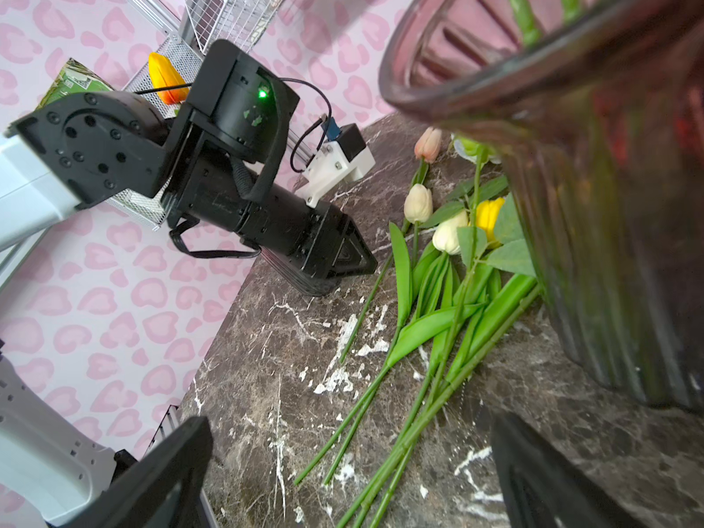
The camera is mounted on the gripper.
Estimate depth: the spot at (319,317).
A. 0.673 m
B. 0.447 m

B

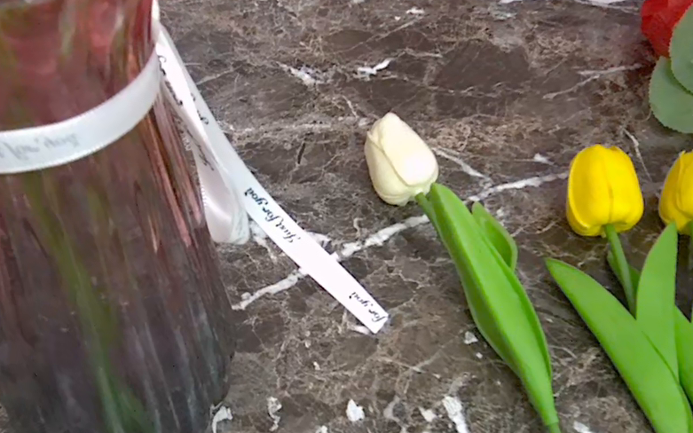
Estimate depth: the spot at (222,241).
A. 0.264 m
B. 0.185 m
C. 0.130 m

B

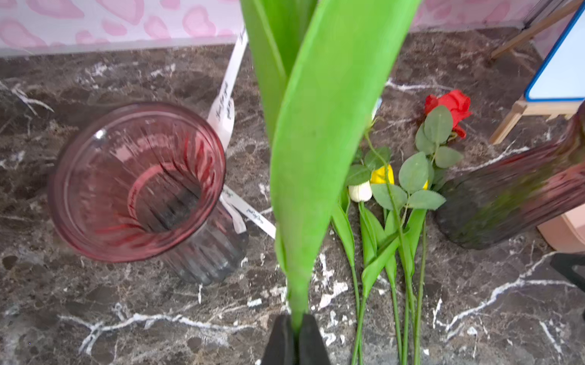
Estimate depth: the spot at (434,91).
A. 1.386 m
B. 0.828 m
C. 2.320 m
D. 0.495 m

D

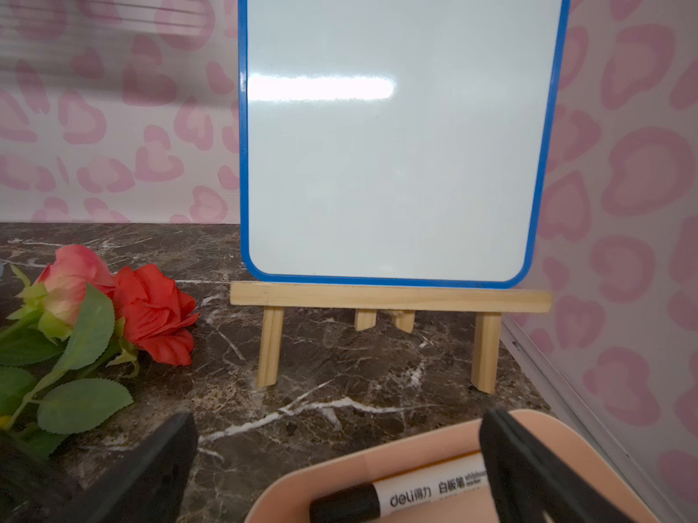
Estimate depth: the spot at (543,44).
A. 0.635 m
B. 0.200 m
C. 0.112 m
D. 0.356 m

B

